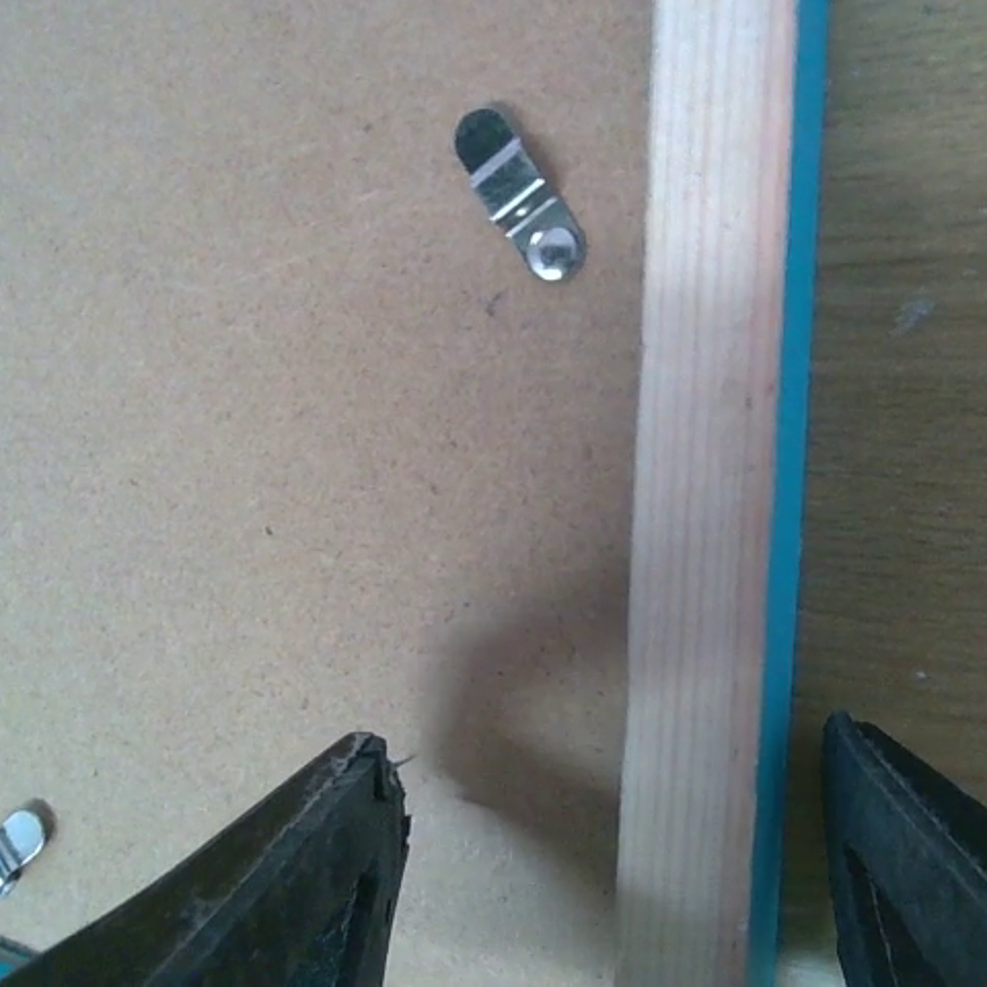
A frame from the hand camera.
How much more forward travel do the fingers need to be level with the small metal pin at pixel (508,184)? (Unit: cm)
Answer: 4.0 cm
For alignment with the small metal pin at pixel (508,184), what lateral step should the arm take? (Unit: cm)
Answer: 1.3 cm to the left
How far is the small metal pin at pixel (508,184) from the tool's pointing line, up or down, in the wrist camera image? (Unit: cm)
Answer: 6.2 cm up
